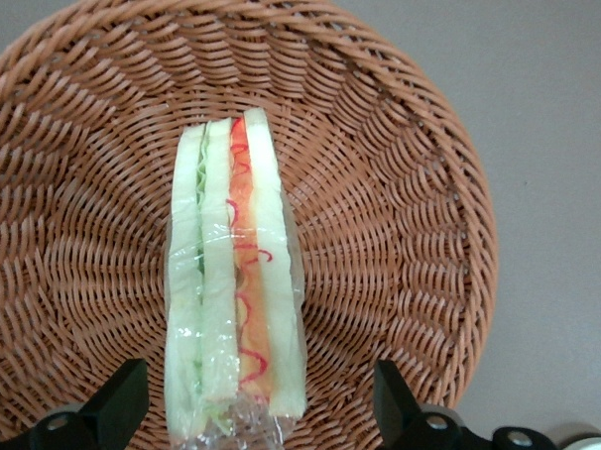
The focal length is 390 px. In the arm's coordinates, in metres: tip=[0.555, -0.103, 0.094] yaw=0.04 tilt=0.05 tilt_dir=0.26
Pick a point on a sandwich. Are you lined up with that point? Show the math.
Sandwich: pixel (233, 288)
Where the gripper would land: (263, 366)
Error right in the picture ≈ -0.011 m
Error up in the picture ≈ 0.036 m
Picture right, in the arm's axes = (cos(yaw), sin(yaw)) = (cos(0.04), sin(0.04)) = (0.999, 0.040)
Picture up, in the arm's axes = (-sin(yaw), cos(yaw)) = (-0.040, 0.999)
Move = error right × picture right + error up × picture up = -0.011 × (0.999, 0.040) + 0.036 × (-0.040, 0.999) = (-0.012, 0.036) m
New position = tip + move = (0.555, -0.103) + (-0.012, 0.036) = (0.543, -0.067) m
Distance to move = √((-0.012)² + 0.036²) = 0.038 m
Lined up (within 0.02 m)? 0.038 ≥ 0.02, so no
